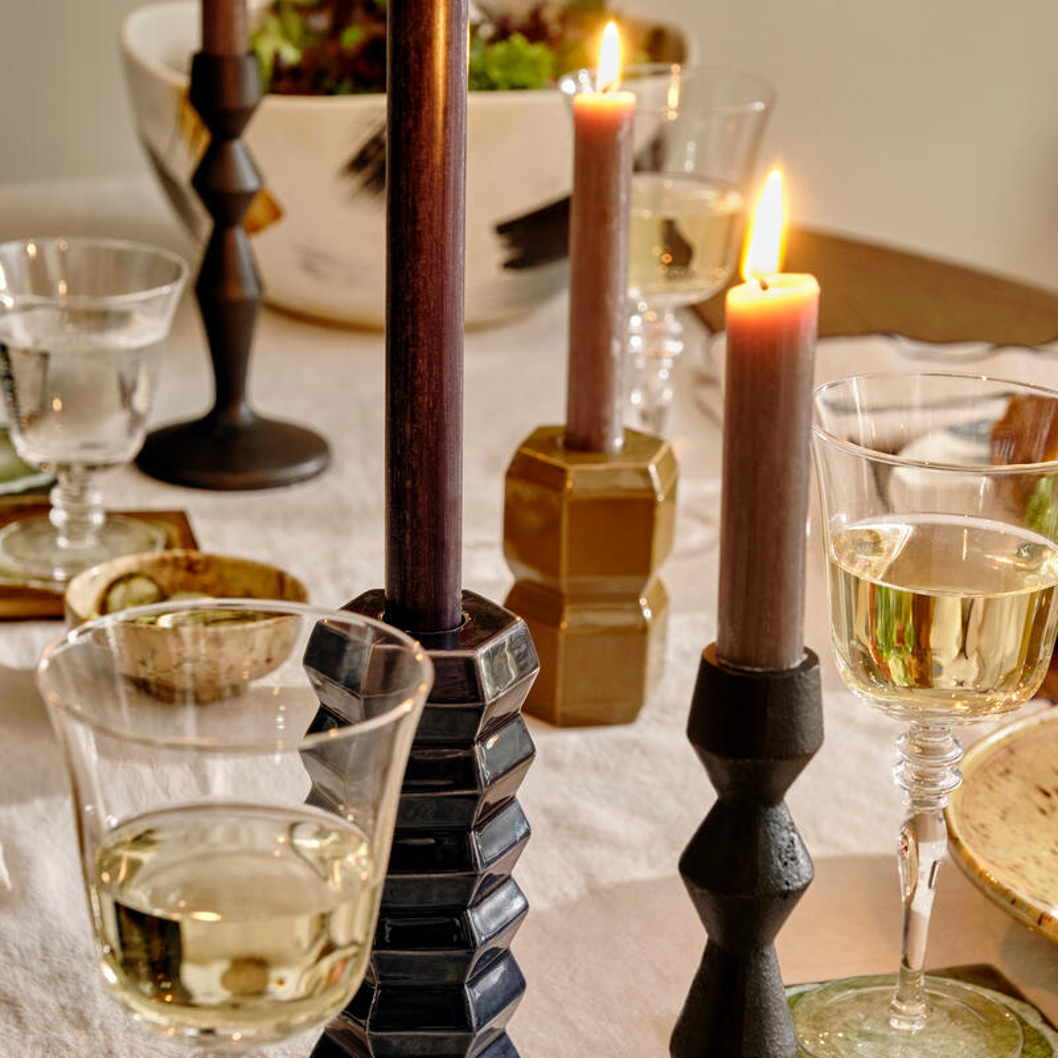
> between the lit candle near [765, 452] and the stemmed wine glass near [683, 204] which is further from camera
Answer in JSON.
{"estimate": "stemmed wine glass"}
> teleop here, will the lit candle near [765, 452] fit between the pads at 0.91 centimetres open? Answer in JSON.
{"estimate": false}
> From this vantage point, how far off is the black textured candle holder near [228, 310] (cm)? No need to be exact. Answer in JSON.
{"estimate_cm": 104}
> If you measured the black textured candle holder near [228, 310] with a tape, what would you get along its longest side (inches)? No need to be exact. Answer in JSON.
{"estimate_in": 7}
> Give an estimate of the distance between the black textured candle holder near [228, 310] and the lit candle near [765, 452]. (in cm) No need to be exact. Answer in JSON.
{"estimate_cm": 44}
